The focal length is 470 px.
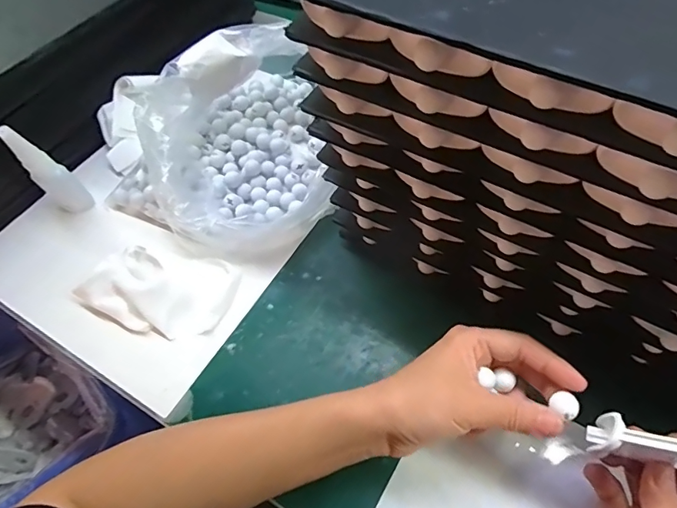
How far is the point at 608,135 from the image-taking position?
207mm

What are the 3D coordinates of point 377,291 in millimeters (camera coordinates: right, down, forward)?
(36, 34, 418)

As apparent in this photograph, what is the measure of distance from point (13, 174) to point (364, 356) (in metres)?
0.395

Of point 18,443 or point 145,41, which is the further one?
point 18,443

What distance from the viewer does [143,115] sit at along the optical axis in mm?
431

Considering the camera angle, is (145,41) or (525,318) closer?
(525,318)

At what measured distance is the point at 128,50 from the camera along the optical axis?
0.556 m

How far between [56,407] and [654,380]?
0.885 metres

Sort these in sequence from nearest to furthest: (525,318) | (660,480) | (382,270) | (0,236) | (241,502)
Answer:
(660,480) < (241,502) < (525,318) < (382,270) < (0,236)

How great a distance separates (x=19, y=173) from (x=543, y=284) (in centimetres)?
51.2

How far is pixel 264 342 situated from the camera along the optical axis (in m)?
0.404

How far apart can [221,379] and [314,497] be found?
0.122m

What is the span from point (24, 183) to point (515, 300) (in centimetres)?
49.4

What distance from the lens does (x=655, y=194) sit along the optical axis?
206 millimetres

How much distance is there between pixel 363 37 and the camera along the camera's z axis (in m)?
0.258

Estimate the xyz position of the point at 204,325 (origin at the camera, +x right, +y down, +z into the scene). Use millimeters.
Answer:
(-115, 63, 415)

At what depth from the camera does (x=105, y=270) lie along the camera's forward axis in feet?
1.395

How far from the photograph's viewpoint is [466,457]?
0.332 meters

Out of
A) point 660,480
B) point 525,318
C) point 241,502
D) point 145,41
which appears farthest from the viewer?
point 145,41

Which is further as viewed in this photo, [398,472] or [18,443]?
[18,443]

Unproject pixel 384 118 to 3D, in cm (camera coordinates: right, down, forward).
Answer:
(3.0, -8.8, 30.3)

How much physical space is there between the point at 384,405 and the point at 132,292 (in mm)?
254

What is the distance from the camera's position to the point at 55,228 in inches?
19.91
